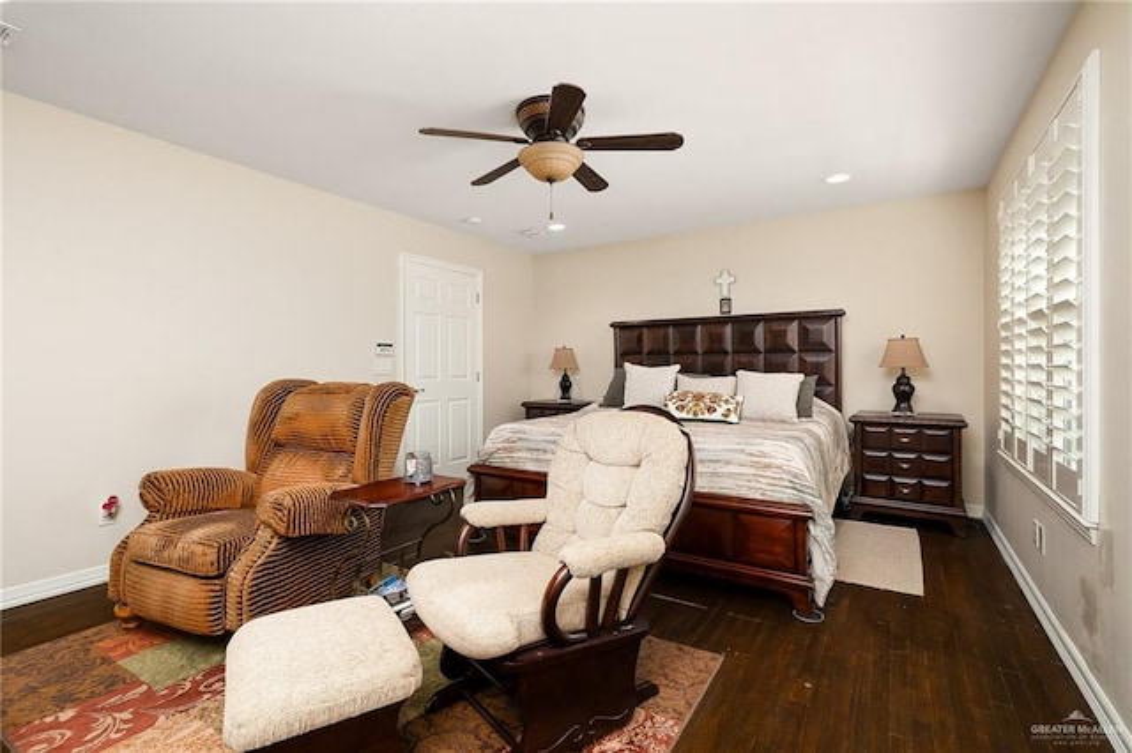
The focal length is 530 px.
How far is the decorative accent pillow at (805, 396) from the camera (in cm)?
410.4
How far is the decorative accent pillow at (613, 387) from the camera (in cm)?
486.7
